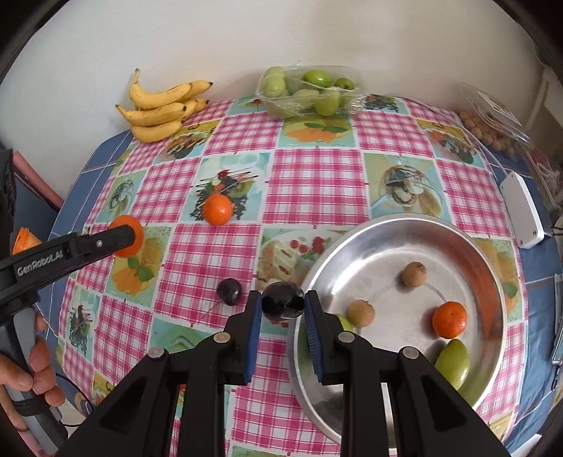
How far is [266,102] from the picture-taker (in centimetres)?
29.3

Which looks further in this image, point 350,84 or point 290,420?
point 350,84

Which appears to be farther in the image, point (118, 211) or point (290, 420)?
point (118, 211)

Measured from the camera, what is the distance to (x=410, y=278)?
17.6cm

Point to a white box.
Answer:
[522, 210]

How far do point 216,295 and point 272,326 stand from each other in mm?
70

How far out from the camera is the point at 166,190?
1.007 feet

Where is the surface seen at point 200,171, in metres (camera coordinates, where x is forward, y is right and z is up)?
(0.308, -0.124, 0.109)

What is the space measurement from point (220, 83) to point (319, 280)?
1.511 ft

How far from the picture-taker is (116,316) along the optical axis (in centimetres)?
22.8

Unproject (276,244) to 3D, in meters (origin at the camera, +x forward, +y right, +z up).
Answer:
(0.234, -0.005, -0.003)

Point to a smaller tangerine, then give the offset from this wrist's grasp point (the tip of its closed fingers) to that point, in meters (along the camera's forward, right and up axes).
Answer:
[218,210], offset (0.106, -0.071, 0.072)

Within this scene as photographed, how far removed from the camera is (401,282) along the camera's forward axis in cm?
19.3

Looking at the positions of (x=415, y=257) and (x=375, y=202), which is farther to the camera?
(x=375, y=202)

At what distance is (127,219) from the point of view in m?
0.157

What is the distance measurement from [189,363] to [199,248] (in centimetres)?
19.7

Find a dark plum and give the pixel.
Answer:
[283,304]

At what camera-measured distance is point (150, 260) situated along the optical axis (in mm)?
256

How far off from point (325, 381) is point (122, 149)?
2.123 ft

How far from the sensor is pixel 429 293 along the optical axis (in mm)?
182
